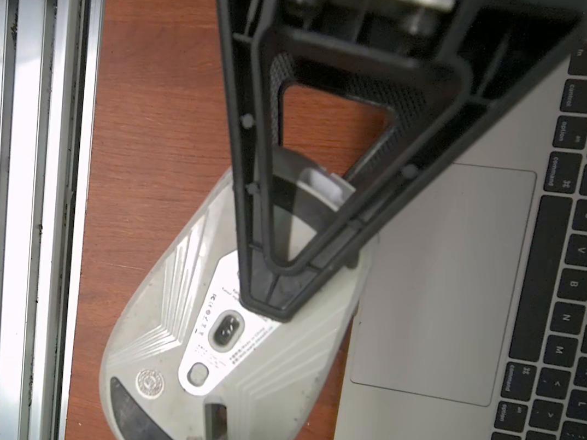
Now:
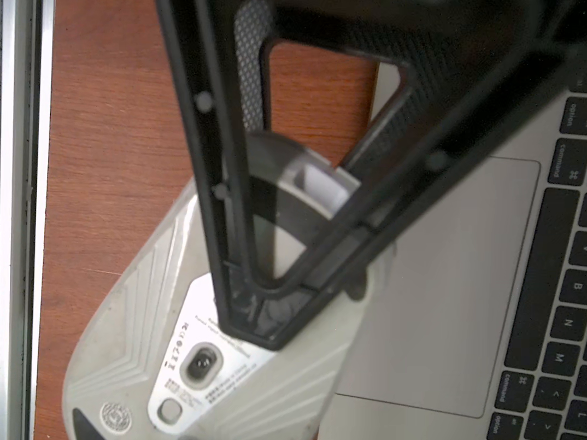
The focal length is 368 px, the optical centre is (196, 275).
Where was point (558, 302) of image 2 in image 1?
[556, 298]
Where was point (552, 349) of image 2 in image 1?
[552, 342]
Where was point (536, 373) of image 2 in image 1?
[539, 364]
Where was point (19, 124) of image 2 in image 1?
[65, 135]
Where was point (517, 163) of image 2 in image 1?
[516, 172]
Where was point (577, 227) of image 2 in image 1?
[571, 230]
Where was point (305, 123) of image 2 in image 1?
[325, 136]
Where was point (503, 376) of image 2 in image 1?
[508, 367]
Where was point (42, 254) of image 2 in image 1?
[81, 252]
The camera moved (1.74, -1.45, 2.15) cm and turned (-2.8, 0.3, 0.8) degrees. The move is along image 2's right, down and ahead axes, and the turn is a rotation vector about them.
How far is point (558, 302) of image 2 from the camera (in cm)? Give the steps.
Same point in image 1: (556, 298)
Lens distortion: small
Without the rotation = (556, 298) rotated by (2.8, -0.3, -0.8) degrees = (552, 275)
Disparity in y = 275 - 302 = -27 px
Pixels from centre = 275 - 275 = 0 px
Depth = (focal length * move down - pixels from centre * move ahead) / disparity = (368 * (-1.45) - 0 * 2.15) / (-27) = (-533.6 - 0) / (-27) = -533.6 / (-27) = 19.8 cm
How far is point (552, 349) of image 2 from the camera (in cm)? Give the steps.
Same point in image 1: (552, 342)
Lens distortion: small
Without the rotation = (552, 342) rotated by (2.8, -0.3, -0.8) degrees = (546, 318)
Disparity in y = 318 - 349 = -31 px
Pixels from centre = 318 - 275 = 43 px
Depth = (focal length * move down - pixels from centre * move ahead) / disparity = (368 * (-1.45) - 43 * 2.15) / (-31) = (-533.6 - 92.45) / (-31) = -626.05 / (-31) = 20.2 cm
